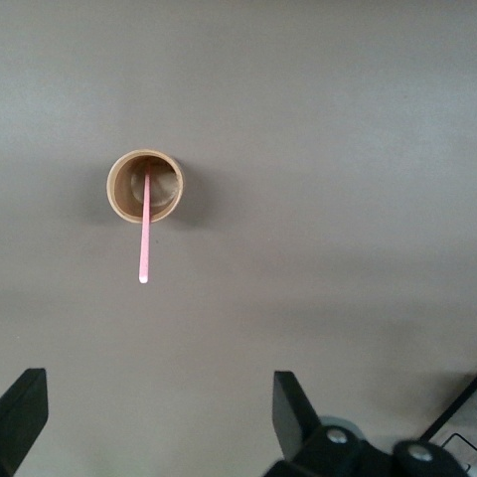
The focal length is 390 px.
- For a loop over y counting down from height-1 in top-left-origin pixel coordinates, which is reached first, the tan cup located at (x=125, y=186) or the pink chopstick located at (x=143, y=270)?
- the pink chopstick
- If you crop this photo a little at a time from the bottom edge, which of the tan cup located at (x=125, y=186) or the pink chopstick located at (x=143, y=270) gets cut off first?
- the pink chopstick
